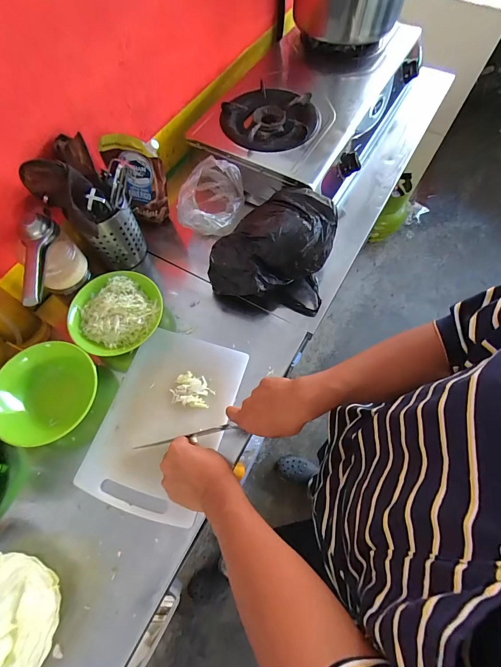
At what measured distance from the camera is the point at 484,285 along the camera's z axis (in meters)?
1.579

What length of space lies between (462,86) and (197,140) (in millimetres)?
992

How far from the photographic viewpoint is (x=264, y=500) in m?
1.158

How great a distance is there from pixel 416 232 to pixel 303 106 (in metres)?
1.228

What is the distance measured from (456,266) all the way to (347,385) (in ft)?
5.222

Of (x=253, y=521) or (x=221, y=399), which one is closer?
(x=253, y=521)

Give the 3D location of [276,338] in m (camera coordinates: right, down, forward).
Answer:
(0.051, 0.009, 0.629)

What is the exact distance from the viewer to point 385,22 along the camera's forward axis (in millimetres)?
817

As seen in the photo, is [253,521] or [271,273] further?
[271,273]

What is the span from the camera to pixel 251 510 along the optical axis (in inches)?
14.59

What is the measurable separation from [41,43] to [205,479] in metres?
0.656

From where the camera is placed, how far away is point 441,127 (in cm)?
119.8

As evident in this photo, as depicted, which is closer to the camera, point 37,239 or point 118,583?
point 118,583

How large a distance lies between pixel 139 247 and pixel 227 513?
0.533 meters

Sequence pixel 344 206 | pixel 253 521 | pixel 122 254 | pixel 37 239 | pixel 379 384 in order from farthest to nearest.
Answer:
pixel 344 206 → pixel 122 254 → pixel 37 239 → pixel 379 384 → pixel 253 521

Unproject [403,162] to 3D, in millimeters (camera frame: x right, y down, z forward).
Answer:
(392, -440, 814)

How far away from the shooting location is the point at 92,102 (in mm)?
551

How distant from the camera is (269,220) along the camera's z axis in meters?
0.594

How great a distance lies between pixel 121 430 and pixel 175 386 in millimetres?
117

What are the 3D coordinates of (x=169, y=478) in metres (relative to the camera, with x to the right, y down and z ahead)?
(-0.111, 0.198, 0.433)

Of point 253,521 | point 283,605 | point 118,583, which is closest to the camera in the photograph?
point 283,605

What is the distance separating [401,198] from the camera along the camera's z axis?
1.431 metres

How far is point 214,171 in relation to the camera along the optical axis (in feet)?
2.216
